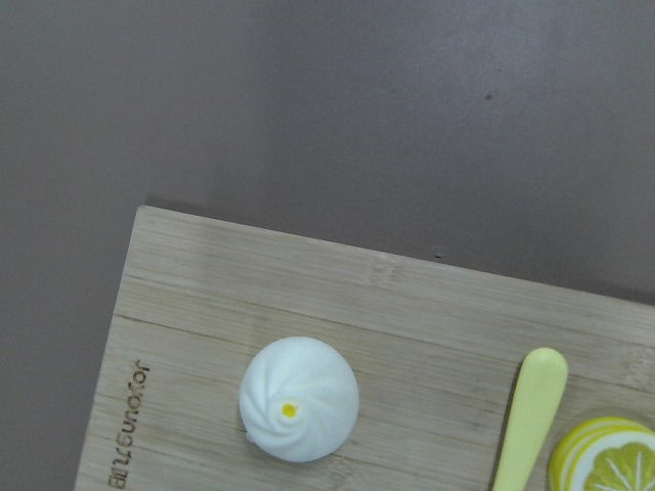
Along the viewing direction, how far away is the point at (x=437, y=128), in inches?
It's roughly 10.6 in from the lens.
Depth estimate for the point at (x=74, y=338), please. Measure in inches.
It's roughly 11.2 in from the lens.
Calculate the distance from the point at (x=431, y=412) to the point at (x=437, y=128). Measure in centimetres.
approx 15.6 cm
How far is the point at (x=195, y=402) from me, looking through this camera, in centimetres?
The camera is 25.6 cm from the point at (x=195, y=402).
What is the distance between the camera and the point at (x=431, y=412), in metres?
It's roughly 0.243 m from the lens.
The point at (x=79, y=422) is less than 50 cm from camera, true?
Yes.
